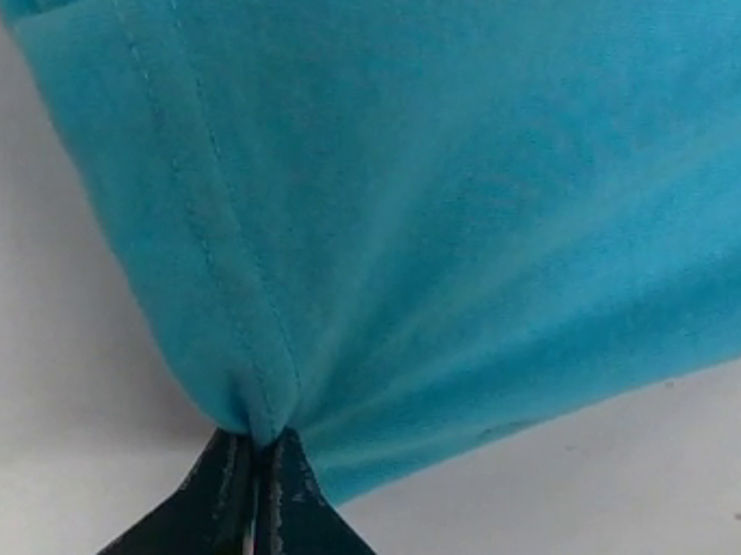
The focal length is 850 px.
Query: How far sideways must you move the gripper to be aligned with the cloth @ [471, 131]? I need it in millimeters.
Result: 31 right
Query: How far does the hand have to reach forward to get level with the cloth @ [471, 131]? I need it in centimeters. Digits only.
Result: 2.1
